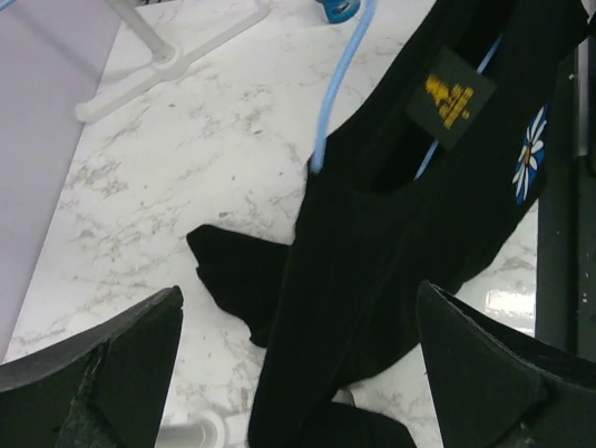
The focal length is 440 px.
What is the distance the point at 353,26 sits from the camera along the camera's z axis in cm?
63.8

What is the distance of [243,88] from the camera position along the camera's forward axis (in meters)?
0.668

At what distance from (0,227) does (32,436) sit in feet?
2.296

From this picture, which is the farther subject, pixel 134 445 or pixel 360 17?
pixel 360 17

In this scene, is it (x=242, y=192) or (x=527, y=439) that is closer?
(x=527, y=439)

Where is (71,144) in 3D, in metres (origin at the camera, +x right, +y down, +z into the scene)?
(-0.385, -0.135, 0.749)

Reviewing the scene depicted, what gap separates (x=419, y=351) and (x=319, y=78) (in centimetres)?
39.4

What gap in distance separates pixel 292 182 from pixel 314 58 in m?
0.197

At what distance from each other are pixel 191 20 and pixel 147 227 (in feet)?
1.245

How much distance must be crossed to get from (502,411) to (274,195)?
51.0cm

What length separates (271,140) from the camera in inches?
24.23

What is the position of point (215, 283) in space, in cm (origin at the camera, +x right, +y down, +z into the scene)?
(-9.8, 7.1, 51.8)

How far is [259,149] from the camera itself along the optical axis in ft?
2.026

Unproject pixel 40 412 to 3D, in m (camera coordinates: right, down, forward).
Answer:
(-0.041, 0.030, 0.069)

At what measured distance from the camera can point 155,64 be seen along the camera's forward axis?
28.23 inches

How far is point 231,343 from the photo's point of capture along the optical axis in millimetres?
530

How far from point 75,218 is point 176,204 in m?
0.189

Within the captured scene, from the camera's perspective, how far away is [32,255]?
0.689 meters

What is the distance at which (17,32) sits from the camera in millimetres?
654

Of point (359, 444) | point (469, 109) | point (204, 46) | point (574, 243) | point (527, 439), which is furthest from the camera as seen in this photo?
point (204, 46)

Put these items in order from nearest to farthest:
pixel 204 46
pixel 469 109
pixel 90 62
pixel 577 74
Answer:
1. pixel 469 109
2. pixel 577 74
3. pixel 204 46
4. pixel 90 62

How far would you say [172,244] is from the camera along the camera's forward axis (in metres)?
0.612
